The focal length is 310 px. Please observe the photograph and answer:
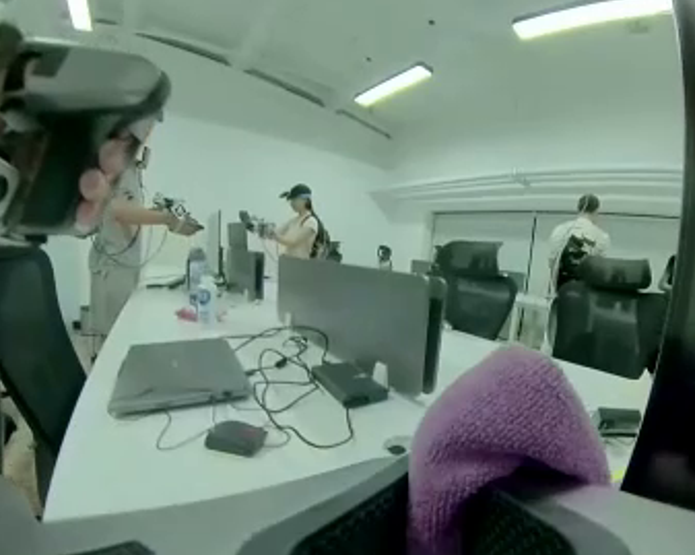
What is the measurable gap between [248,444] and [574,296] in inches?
58.33

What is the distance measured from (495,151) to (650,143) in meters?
1.912

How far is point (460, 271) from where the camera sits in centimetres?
135.6

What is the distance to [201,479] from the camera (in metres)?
0.379

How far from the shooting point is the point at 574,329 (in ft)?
3.909

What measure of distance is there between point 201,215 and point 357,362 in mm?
4022

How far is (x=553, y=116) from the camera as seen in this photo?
2.895 meters

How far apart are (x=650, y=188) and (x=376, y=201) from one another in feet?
13.806

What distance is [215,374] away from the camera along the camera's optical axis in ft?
2.167

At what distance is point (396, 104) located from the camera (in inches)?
181.72

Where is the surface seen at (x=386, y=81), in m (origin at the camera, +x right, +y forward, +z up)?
(0.322, 3.116, 2.119)

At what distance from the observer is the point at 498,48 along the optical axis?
2.703 m

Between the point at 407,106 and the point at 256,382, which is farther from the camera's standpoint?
the point at 407,106

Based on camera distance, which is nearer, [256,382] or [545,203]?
[256,382]

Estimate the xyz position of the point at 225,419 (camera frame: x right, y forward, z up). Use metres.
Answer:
(-0.228, 0.535, -0.247)

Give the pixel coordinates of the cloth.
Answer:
(483, 452)

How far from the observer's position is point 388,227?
565.8 centimetres

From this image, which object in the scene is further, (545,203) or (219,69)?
(219,69)
